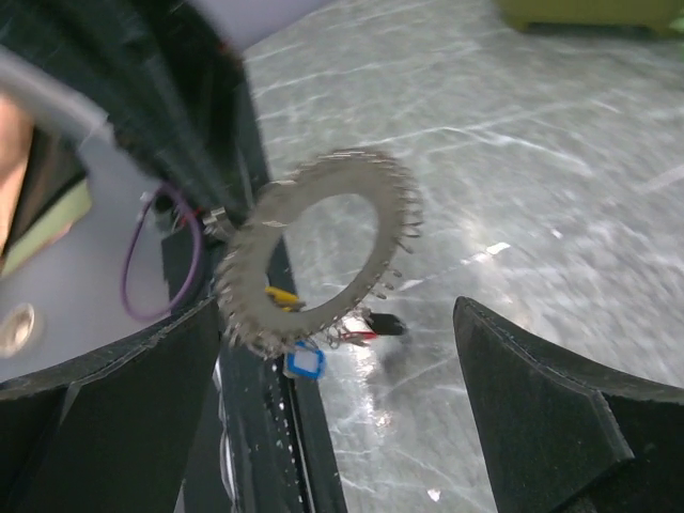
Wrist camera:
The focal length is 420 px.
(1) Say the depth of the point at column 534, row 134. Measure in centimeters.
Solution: 43.0 centimeters
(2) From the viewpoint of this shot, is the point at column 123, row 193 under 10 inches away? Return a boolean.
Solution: false
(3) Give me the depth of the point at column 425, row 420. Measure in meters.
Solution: 0.348 meters
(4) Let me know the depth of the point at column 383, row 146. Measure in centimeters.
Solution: 49.2 centimeters
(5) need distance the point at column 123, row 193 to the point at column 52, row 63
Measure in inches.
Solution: 20.0 inches
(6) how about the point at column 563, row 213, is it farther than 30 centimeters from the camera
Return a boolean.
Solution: true
